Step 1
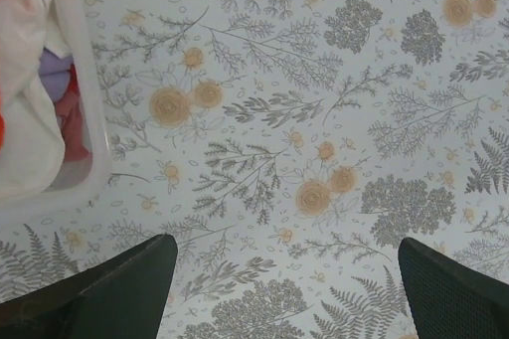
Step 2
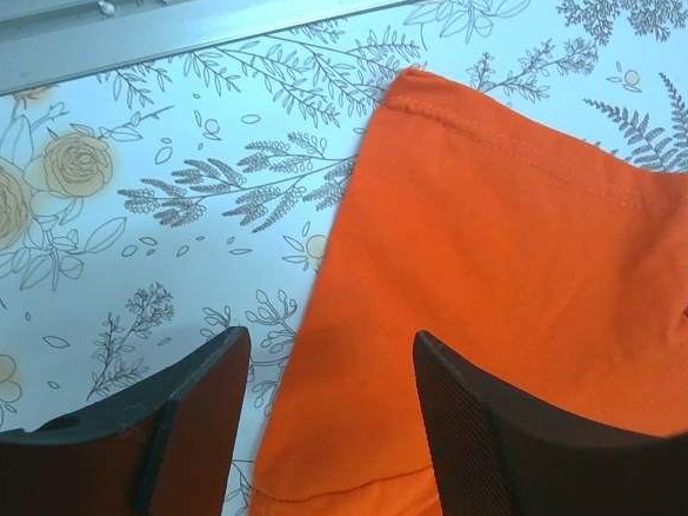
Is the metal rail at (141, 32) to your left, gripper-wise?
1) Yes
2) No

1

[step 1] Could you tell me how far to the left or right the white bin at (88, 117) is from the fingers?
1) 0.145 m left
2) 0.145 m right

1

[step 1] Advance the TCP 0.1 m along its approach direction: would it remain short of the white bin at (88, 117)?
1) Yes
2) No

1

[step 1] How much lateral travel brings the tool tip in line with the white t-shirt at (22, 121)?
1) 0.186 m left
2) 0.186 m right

1

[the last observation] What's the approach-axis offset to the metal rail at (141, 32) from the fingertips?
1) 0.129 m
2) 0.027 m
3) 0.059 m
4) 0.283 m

1

